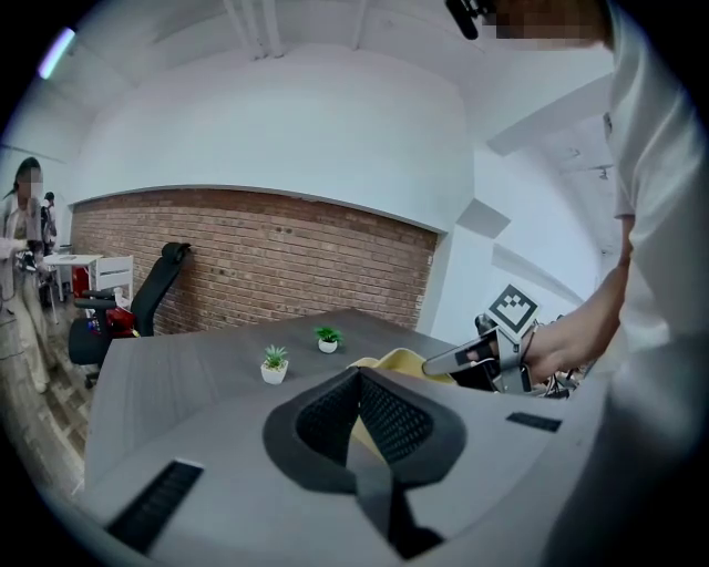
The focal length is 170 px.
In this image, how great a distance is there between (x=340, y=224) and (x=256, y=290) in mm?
751

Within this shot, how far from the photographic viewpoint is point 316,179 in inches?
35.62

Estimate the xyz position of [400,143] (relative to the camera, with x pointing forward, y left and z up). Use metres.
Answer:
(0.928, -0.314, 0.960)

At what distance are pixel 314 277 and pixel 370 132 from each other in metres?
1.075

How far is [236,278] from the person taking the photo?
104.3 centimetres

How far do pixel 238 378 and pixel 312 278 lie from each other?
2.752 ft

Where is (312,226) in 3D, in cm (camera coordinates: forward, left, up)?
(107.1, 28.1, 37.9)

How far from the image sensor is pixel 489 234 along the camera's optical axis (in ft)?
3.379

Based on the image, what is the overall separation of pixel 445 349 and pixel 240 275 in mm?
1340

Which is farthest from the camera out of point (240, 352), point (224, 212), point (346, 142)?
point (224, 212)

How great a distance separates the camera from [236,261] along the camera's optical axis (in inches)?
40.48

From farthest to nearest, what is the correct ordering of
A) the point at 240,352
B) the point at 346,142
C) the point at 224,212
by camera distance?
the point at 224,212, the point at 346,142, the point at 240,352

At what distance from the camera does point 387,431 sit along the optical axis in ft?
0.236

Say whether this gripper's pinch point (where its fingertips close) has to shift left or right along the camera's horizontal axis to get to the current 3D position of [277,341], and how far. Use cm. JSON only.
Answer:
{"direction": "left", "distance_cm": 27.7}

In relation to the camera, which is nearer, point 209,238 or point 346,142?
point 346,142

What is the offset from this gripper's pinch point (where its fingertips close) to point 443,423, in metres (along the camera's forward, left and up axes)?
(-0.063, -0.026, 0.000)

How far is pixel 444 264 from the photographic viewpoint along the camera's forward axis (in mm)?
1064

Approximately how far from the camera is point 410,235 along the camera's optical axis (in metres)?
1.168

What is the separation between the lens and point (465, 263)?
1042 mm

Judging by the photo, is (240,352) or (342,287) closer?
(240,352)

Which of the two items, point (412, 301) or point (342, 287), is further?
point (412, 301)

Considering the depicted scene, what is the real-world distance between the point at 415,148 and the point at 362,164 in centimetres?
42.7

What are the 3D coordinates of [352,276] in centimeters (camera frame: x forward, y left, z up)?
(115.5, 1.3, 4.3)

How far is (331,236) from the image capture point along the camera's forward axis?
1.098 m

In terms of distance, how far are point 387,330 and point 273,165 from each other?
1197 millimetres

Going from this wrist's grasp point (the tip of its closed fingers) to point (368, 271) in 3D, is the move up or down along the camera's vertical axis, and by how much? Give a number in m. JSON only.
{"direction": "up", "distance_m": 0.129}

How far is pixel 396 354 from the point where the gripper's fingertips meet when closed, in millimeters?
173
